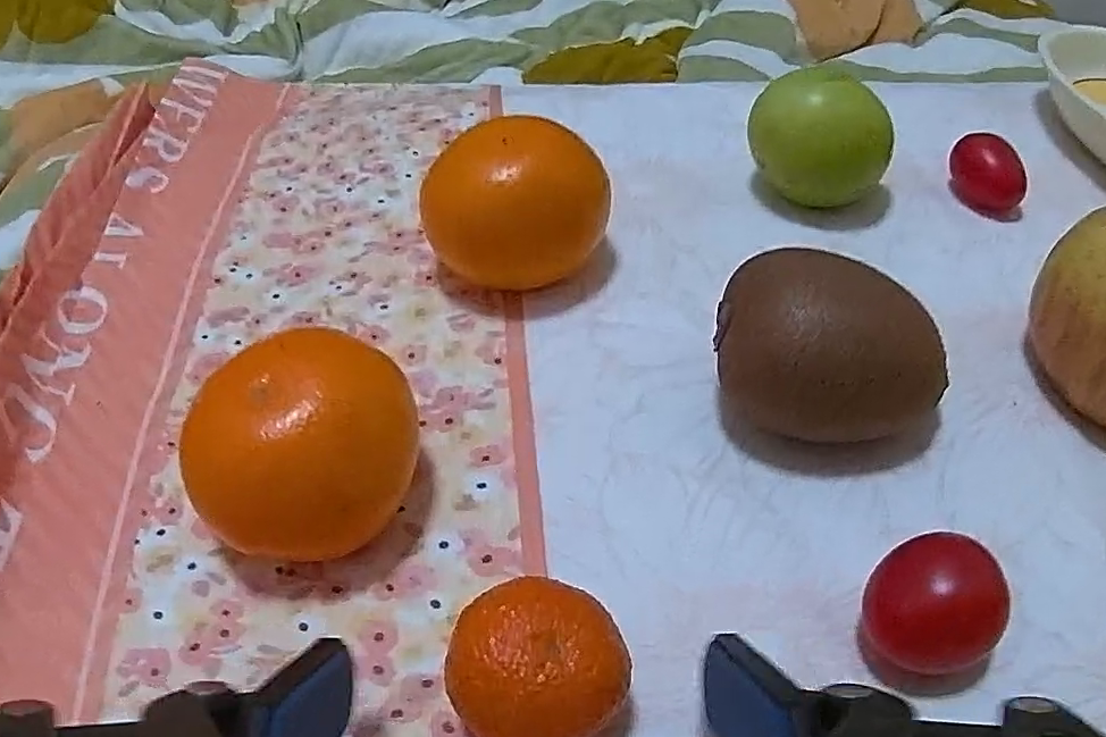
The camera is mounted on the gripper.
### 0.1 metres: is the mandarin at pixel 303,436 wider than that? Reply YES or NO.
NO

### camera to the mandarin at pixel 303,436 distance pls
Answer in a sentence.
Its depth is about 0.181 metres.

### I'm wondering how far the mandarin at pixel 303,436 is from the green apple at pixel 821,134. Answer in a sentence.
They're about 0.198 metres apart.

